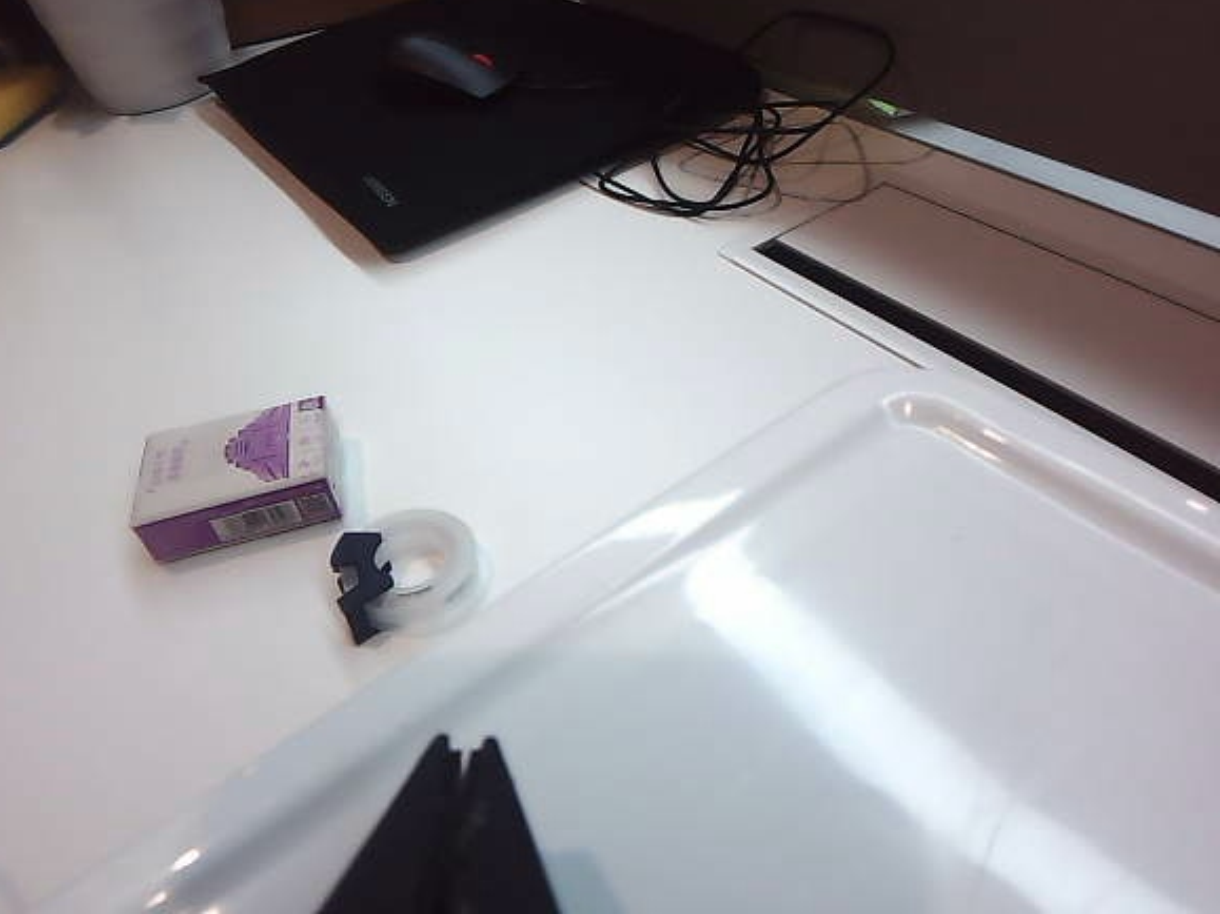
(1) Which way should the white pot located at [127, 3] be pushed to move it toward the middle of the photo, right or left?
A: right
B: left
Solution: A: right
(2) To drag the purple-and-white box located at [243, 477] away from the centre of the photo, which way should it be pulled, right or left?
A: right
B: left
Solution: B: left
